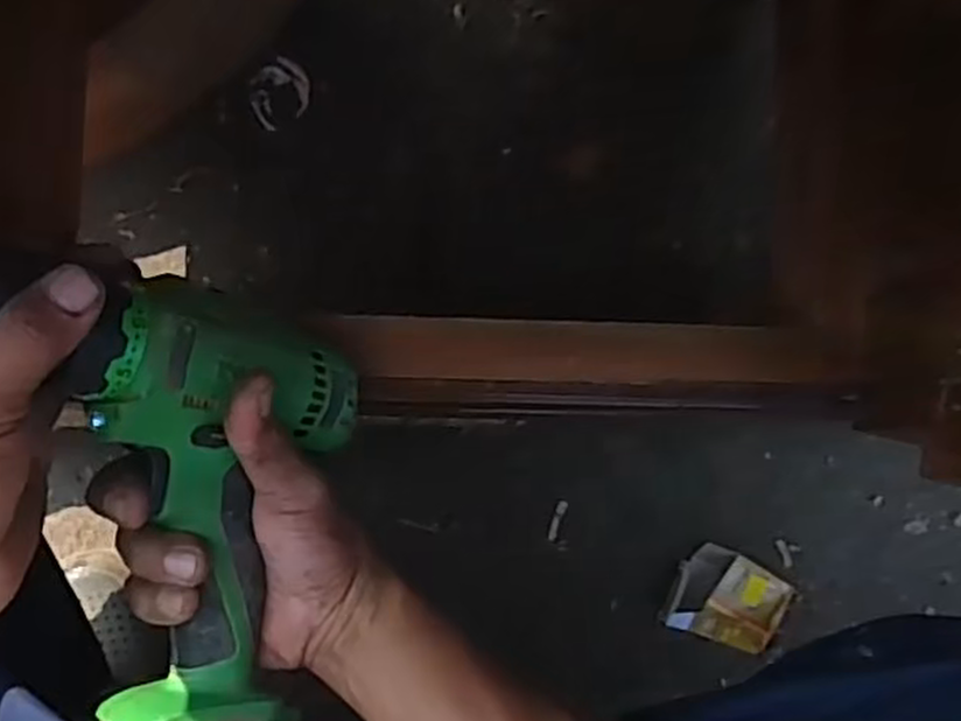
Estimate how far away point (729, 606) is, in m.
0.62
